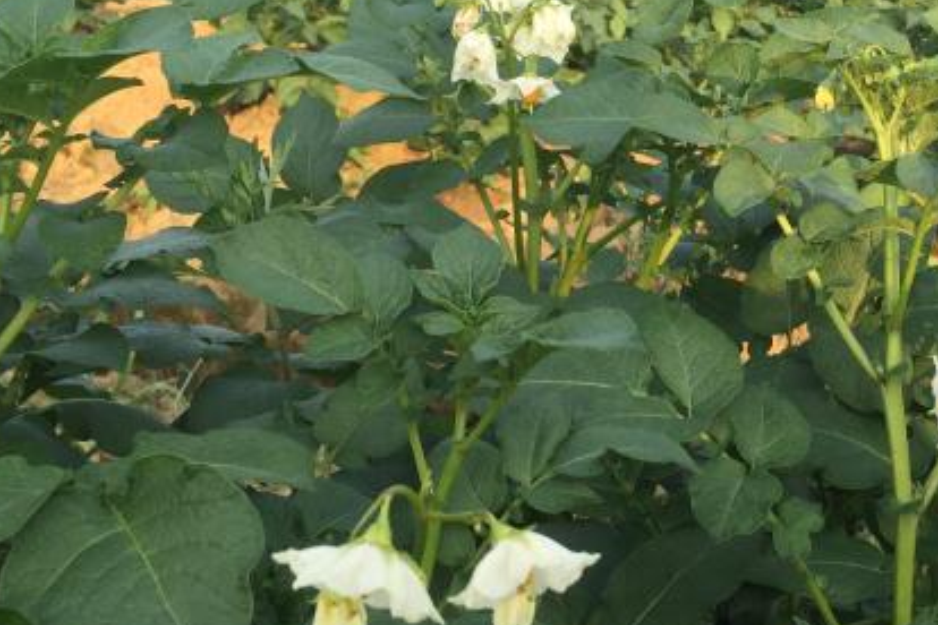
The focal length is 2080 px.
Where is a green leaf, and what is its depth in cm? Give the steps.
Position in the image: (143, 574)
Edge pixels: (16, 542), (250, 601)
Apparent size = √((250 − 16)² + (601 − 542)²) = 241 px
True size ≈ 5.0 cm
Distance = focal length × true size / apparent size = 2080 × 5.0 / 241 = 43.2 cm
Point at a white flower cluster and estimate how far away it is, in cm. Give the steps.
Position in the image: (406, 583)
Edge pixels: (295, 587), (599, 558)
Apparent size = √((599 − 295)² + (587 − 558)²) = 305 px
True size ≈ 6.3 cm
Distance = focal length × true size / apparent size = 2080 × 6.3 / 305 = 43.0 cm
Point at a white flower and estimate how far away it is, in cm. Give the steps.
Position in the image: (359, 589)
Edge pixels: (275, 560), (431, 598)
Apparent size = √((431 − 275)² + (598 − 560)²) = 161 px
True size ≈ 3.3 cm
Distance = focal length × true size / apparent size = 2080 × 3.3 / 161 = 42.6 cm
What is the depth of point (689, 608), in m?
0.442
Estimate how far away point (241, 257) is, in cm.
43.3
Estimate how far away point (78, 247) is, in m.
0.439
